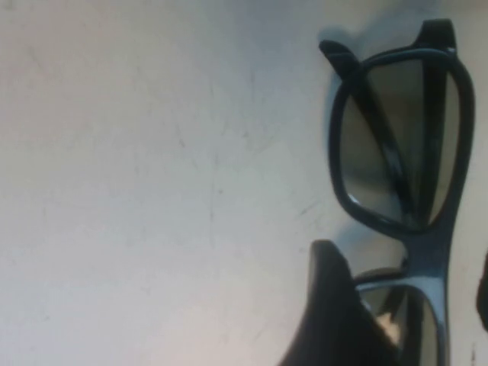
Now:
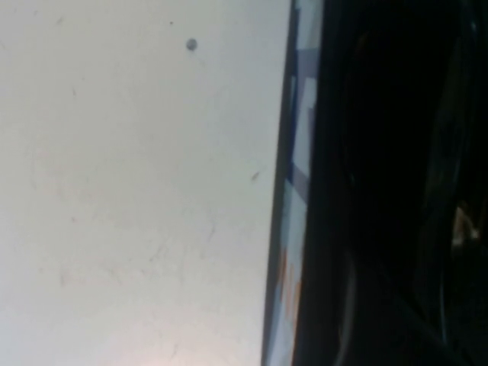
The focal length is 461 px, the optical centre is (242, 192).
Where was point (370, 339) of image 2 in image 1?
on the gripper
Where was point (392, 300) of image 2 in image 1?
on the gripper
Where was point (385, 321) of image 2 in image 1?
on the gripper
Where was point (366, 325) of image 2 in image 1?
on the gripper
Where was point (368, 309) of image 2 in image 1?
on the gripper
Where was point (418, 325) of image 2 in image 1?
on the gripper
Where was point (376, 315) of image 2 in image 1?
on the gripper
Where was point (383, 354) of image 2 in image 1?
on the gripper
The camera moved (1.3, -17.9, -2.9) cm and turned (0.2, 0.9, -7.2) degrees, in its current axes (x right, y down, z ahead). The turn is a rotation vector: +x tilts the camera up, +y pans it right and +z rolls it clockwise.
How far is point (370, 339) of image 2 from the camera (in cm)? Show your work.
In image 1: it moves with the camera, so can't triangulate
Estimated depth: about 6.3 cm
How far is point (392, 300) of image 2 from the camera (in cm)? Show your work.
In image 1: it moves with the camera, so can't triangulate
Estimated depth: about 8.1 cm
